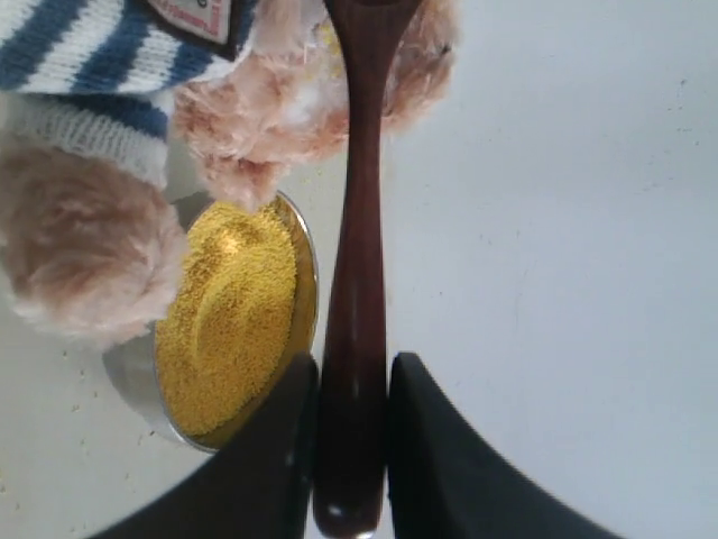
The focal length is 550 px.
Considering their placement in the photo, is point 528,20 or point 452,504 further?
point 528,20

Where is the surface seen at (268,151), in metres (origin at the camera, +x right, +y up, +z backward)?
(-0.034, 0.037, -0.213)

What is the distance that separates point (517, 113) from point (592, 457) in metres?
0.352

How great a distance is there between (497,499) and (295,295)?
0.987ft

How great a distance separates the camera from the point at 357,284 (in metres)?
0.106

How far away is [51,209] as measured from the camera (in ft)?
0.435

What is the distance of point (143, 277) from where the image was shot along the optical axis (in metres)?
0.143

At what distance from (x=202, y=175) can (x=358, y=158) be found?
0.128 m

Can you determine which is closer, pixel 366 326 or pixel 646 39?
pixel 366 326

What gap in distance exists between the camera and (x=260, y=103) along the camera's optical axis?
0.186 m

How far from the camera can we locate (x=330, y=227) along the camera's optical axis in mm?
509

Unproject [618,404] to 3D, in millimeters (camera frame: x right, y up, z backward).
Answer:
(254, -154, -540)

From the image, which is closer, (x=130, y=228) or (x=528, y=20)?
(x=130, y=228)

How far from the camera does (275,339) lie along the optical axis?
35.1cm

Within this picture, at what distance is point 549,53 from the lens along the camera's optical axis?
1.790ft

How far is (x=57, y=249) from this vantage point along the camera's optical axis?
0.433 feet

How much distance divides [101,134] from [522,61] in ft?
1.641

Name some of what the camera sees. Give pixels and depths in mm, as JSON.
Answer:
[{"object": "small steel bowl", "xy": [123, 371], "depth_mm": 247}]
